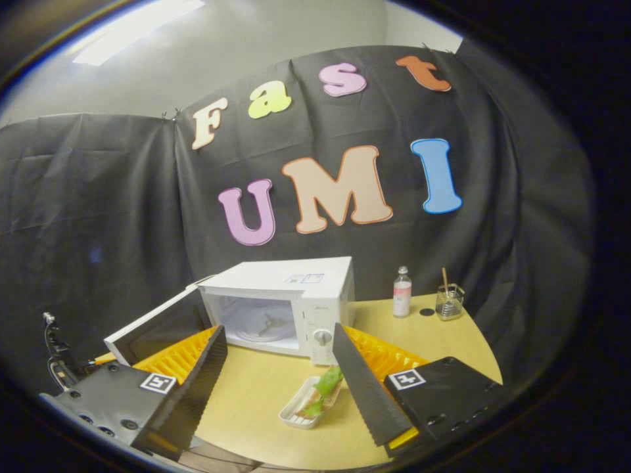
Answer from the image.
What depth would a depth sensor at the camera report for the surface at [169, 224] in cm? Relative to the camera, the surface at [169, 224] sits at a depth of 97.5 centimetres.
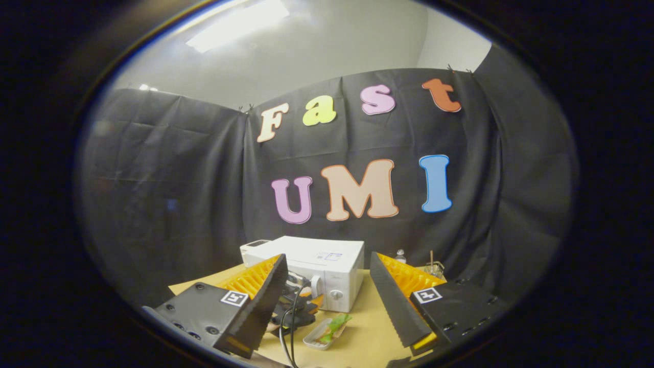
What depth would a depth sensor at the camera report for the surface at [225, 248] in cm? Relative to the camera, the surface at [225, 248] sits at a depth of 97.3 centimetres.
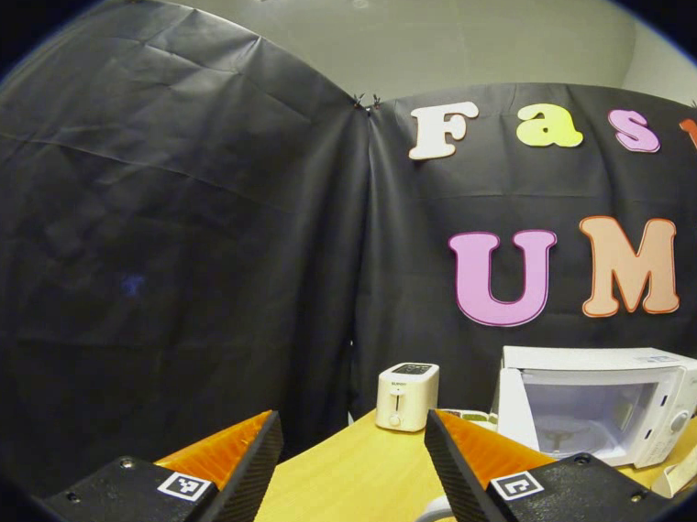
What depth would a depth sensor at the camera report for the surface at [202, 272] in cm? Relative to the camera, the surface at [202, 272] sits at a depth of 51.7 centimetres.
